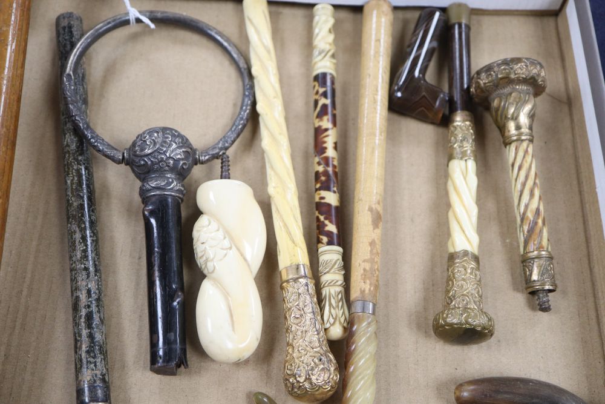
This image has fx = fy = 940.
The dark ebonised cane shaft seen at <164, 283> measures 2 centimeters across.
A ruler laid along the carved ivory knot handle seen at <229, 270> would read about 11 centimeters.
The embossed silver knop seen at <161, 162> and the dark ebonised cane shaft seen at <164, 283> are 7 centimeters apart.
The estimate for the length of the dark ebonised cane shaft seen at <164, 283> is 10 centimeters.
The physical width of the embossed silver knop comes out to 4 centimeters.
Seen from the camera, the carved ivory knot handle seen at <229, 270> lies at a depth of 55 centimeters.
